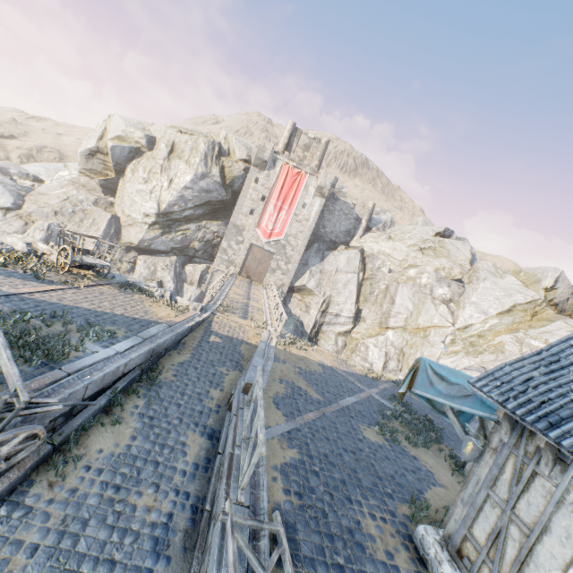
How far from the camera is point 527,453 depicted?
4879mm

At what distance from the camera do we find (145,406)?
27.4 feet

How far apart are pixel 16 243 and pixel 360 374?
57.0 feet

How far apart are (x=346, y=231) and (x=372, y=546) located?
112 ft

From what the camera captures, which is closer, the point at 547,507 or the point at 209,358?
the point at 547,507

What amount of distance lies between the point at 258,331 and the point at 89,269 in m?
8.77

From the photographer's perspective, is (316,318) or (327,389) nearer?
(327,389)

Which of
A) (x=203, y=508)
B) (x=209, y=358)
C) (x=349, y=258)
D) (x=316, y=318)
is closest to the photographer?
(x=203, y=508)

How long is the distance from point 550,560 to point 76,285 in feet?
48.3

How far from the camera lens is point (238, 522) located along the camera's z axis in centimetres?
459

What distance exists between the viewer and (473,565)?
501 centimetres

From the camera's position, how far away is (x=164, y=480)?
22.0 ft

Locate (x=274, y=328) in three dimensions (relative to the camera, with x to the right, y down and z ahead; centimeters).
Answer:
(-68, 233, 1606)

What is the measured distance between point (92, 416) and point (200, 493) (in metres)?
3.23

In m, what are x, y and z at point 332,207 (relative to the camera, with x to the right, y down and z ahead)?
(5.79, -9.96, 36.00)

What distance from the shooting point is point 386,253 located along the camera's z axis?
34.5 m

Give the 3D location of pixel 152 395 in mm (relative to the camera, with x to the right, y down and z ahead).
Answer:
(-4110, 3340, 8797)

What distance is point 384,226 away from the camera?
37469 millimetres

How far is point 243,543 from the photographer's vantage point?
14.0 ft

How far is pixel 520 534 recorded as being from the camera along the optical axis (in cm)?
455

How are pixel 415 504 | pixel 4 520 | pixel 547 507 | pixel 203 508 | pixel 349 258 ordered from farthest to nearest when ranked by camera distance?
pixel 349 258 → pixel 415 504 → pixel 203 508 → pixel 4 520 → pixel 547 507

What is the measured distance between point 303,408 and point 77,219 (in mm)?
32779

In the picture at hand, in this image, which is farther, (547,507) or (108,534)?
(108,534)
